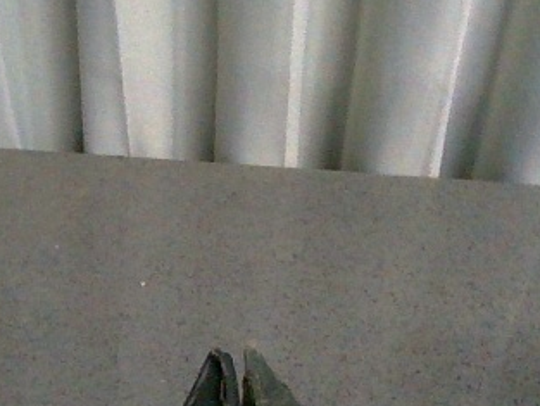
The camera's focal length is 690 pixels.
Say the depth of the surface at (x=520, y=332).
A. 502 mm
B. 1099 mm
A.

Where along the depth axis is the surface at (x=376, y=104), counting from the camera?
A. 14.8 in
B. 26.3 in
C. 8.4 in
B.

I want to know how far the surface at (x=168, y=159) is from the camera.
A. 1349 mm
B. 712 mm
B.

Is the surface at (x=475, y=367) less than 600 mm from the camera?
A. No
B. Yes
B.

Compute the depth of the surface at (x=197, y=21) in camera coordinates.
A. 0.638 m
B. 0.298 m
A.

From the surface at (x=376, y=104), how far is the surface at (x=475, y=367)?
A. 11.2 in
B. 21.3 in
A.

